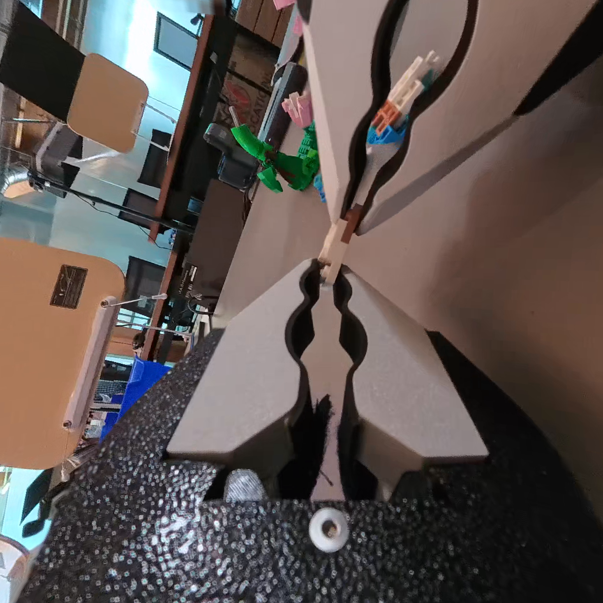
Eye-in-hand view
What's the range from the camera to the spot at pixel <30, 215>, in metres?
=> 3.677
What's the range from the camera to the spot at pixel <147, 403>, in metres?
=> 0.077
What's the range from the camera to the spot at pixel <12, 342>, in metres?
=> 0.558
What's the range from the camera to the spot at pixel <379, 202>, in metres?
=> 0.110
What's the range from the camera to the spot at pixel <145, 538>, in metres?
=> 0.051
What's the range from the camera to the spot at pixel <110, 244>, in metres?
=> 3.867
